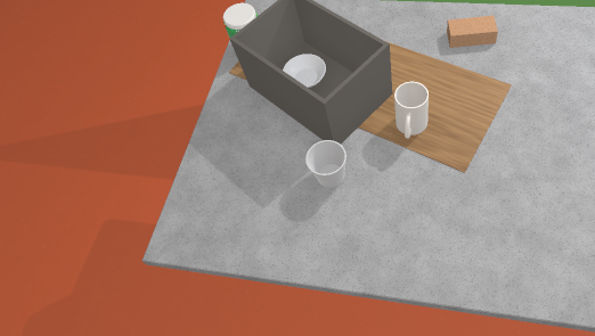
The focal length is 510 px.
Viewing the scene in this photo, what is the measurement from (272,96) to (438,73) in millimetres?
401

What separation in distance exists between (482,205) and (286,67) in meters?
0.574

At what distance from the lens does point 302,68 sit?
4.222 feet

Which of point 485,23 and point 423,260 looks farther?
point 485,23

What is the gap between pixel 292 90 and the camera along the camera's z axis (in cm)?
109.4

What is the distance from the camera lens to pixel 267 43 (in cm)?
124.1

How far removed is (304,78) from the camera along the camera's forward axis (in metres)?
1.271

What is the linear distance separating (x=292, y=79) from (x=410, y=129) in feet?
0.928

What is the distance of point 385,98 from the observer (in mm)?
1193

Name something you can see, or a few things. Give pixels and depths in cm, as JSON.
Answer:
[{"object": "box", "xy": [472, 31], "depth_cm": 120.4}, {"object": "cup", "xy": [327, 162], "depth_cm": 113.3}, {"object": "bowl", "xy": [306, 68], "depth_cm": 128.6}, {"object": "mug", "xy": [412, 115], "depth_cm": 107.3}]

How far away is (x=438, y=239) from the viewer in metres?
1.007

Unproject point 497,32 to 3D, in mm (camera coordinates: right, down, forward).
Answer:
(482, -327, 1192)

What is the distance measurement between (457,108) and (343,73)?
0.293m

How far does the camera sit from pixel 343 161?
3.564ft

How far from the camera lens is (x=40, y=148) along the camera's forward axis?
8.010ft

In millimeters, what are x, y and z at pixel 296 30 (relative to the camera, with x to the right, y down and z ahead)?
(-1, -349, 1289)
